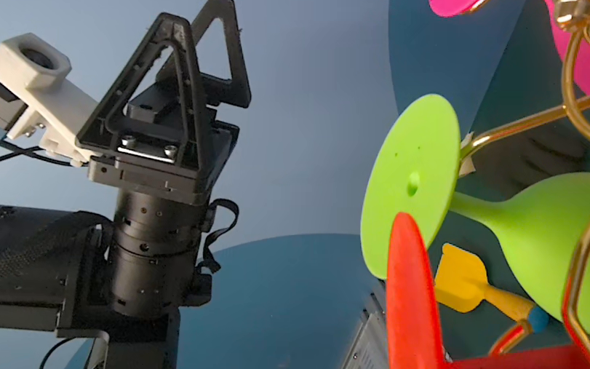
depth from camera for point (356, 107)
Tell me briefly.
Maybe 74.7 cm.
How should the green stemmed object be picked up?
Gently, by its narrow stem.
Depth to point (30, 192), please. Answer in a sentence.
That's 72.6 cm.
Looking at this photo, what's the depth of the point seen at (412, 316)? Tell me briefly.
10.9 cm from the camera.
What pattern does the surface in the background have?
It has large, curved areas in different shades of blue.
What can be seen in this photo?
Black robot arm, green stemmed object, pink pieces, pointed red piece, small yellow tool, gold metal rods
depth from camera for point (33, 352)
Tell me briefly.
Around 80.0 cm.
